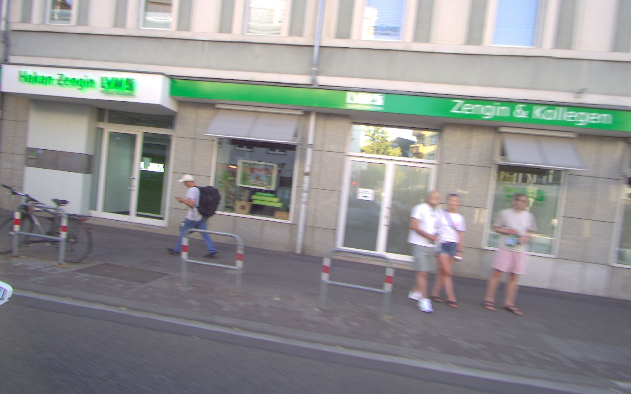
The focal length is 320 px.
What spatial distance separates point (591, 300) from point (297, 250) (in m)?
6.03

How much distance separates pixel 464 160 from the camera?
7.13m

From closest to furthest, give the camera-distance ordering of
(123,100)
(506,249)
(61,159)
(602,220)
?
(506,249)
(602,220)
(123,100)
(61,159)

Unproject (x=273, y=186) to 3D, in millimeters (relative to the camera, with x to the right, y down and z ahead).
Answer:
(-1090, -462, 8192)

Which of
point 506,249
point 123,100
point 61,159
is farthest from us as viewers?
point 61,159

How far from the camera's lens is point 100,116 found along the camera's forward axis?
29.3 feet

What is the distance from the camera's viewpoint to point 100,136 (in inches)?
358

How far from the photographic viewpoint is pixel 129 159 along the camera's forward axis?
1027 cm

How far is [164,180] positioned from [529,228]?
31.7 ft

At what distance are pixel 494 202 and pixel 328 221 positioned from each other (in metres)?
3.67

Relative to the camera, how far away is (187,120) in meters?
8.08

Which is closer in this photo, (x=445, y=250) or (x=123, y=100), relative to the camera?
(x=445, y=250)

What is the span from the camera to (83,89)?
7740 mm

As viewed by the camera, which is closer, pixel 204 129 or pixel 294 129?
pixel 294 129

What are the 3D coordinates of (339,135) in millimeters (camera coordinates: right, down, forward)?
(528, -1575, 7537)

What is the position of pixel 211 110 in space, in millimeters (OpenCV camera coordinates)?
(-2604, -2263, 7988)

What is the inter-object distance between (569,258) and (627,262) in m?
1.14

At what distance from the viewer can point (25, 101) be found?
8.80m

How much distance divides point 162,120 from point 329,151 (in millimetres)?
5847

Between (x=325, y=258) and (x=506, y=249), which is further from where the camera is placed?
(x=325, y=258)

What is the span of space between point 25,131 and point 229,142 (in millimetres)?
5556

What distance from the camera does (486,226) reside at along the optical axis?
708 centimetres

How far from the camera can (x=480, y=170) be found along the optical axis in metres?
7.11
